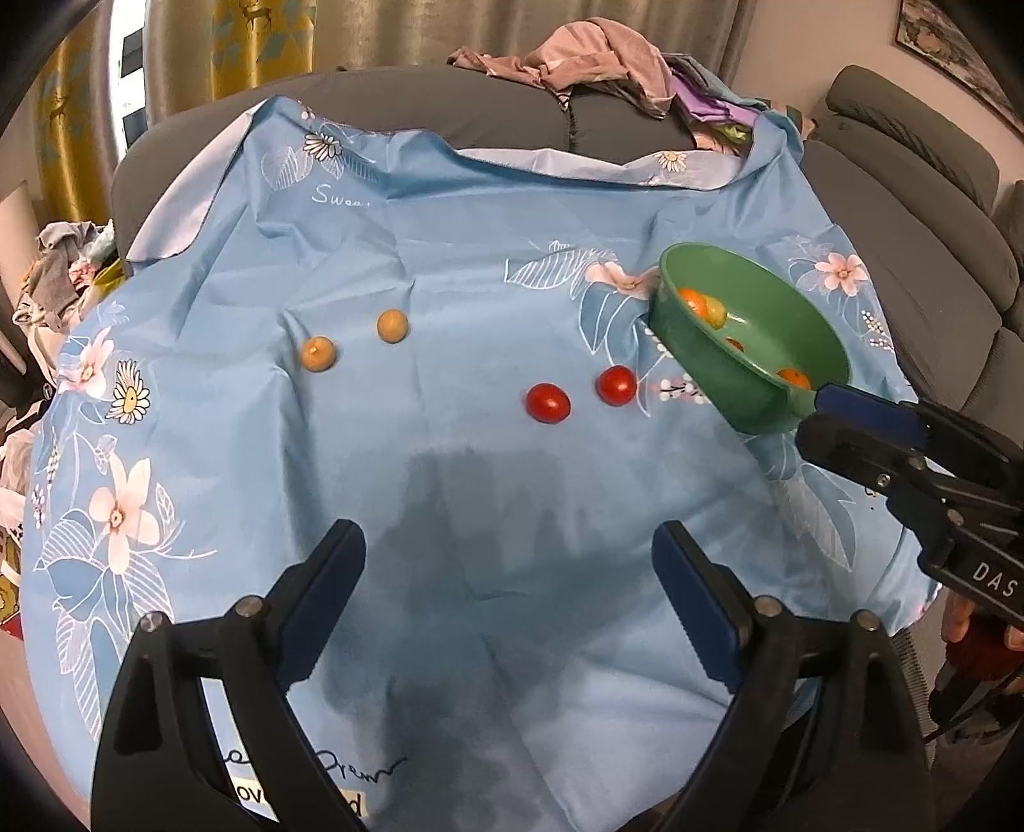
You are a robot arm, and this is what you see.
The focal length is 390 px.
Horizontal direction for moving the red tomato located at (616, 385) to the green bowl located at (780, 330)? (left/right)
Right
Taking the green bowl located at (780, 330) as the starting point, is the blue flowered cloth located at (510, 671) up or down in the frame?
Down
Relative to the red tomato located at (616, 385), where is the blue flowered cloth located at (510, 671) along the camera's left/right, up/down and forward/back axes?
Left 8cm / down 13cm / back 13cm
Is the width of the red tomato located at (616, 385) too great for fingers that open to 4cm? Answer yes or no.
No
